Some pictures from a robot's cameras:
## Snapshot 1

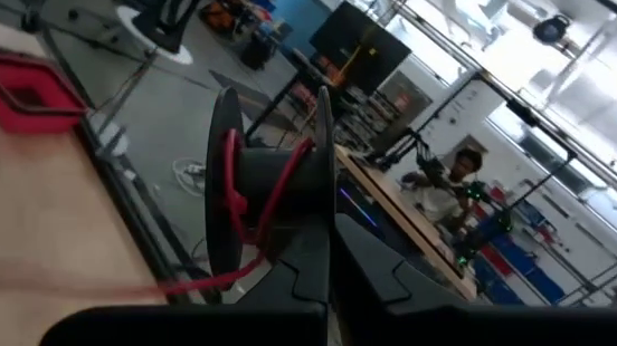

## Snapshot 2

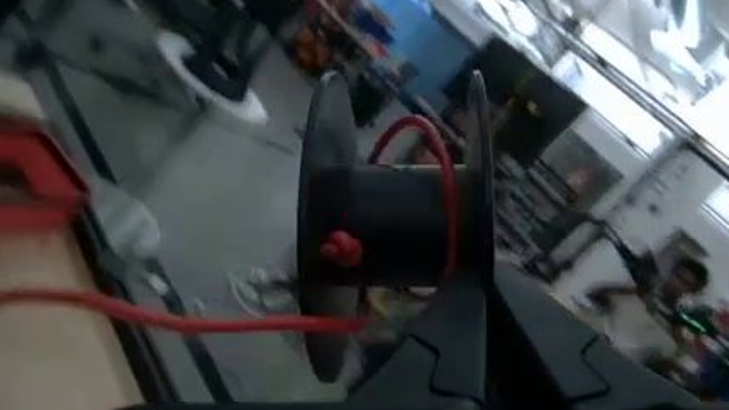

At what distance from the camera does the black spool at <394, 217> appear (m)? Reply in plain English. Approximately 0.12 metres.
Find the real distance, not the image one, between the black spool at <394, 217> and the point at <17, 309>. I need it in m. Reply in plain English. About 0.49 metres, straight-line.
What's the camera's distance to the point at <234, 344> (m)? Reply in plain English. The depth is 1.98 metres.
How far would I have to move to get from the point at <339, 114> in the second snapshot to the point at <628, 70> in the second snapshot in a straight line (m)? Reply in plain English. Straight line: 4.12 metres.
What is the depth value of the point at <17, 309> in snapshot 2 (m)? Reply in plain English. It's roughly 0.51 metres from the lens.
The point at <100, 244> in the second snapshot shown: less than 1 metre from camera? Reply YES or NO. YES
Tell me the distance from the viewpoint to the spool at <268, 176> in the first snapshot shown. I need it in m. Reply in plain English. I'd say 0.12 metres.
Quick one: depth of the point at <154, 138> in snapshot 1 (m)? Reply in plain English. Roughly 2.30 metres from the viewpoint.
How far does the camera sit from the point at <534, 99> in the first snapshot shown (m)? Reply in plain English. Roughly 4.00 metres.
